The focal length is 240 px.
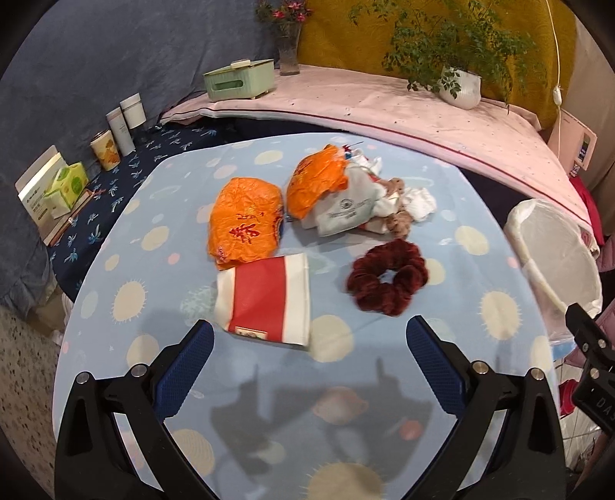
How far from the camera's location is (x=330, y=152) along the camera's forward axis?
23.8 cm

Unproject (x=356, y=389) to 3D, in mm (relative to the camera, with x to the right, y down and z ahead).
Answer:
(40, 117, 170)

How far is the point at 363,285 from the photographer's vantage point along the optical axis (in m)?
0.210

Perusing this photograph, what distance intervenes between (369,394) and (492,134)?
681mm

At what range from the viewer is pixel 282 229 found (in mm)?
290

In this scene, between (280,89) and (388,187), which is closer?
(388,187)

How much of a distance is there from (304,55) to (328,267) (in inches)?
47.52

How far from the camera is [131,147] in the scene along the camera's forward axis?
2.057 ft

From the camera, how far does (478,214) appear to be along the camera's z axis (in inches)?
11.39

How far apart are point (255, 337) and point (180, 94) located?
3.305ft

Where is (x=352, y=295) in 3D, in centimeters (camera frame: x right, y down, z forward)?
(4.3, 4.5, 22.7)

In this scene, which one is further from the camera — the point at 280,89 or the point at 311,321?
the point at 280,89

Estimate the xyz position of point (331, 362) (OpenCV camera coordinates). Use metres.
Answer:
(0.020, 0.097, 0.188)

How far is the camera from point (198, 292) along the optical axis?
0.786 ft

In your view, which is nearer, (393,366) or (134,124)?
(393,366)

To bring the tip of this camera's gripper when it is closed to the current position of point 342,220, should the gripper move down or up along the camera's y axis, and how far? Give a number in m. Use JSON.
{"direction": "up", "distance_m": 0.065}

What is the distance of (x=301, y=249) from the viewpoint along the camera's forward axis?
0.268 m

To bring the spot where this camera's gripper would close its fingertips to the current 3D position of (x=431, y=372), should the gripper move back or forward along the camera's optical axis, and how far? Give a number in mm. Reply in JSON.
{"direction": "back", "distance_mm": 51}

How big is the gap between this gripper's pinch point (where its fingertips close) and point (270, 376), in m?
0.097

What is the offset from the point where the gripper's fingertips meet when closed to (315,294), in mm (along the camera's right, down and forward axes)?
(7, 10, 100)

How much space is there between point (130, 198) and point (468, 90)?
100.7 centimetres

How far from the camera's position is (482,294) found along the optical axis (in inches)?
8.28

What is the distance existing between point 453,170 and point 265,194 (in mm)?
342

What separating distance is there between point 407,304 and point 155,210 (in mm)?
408

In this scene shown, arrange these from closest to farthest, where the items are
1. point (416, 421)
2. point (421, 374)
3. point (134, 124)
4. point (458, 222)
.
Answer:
1. point (416, 421)
2. point (421, 374)
3. point (458, 222)
4. point (134, 124)

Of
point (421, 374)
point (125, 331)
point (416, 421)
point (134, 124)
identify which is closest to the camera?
point (416, 421)

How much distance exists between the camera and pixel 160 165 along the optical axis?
1.570 feet
